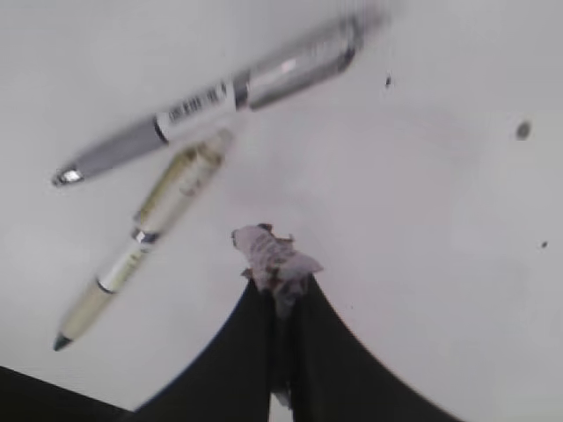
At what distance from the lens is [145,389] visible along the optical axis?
0.822ft

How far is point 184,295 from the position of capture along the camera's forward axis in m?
0.22

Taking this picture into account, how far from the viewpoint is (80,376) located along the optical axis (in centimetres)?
24.7

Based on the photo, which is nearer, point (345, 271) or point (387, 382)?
point (387, 382)

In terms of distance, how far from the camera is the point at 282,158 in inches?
7.36

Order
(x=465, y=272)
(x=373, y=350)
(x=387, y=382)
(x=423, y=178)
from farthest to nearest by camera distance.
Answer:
(x=373, y=350)
(x=465, y=272)
(x=423, y=178)
(x=387, y=382)

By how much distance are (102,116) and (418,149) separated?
0.13 m

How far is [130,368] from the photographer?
0.799 ft

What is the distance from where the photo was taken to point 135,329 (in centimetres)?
23.1

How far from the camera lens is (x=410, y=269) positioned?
21.2 cm

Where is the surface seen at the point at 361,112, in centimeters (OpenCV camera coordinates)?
(3.2, -3.4, 17.7)

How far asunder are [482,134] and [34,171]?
0.19 metres

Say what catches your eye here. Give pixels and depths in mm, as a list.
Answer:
- grey pen [211,101]: 167 mm
- cream pen [150,232]: 193 mm

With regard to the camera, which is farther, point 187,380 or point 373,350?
point 373,350

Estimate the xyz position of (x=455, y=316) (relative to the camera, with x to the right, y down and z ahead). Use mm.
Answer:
(89, 63, 224)

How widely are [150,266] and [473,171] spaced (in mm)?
157

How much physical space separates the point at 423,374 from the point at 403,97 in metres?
0.16

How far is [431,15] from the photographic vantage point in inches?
6.29
